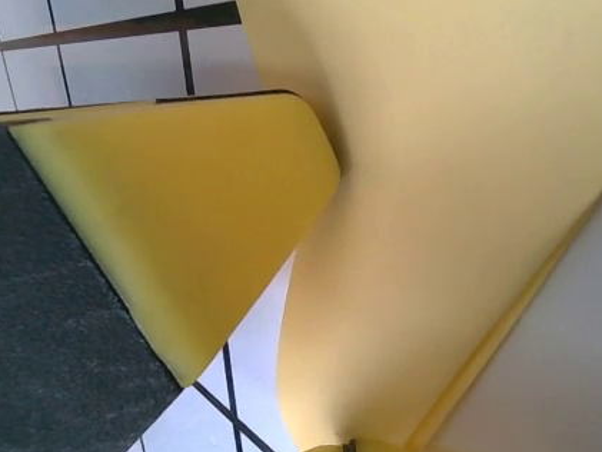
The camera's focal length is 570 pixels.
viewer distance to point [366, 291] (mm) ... 89
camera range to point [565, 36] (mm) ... 55
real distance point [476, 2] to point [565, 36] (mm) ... 11
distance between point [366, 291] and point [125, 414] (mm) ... 40
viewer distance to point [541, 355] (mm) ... 65
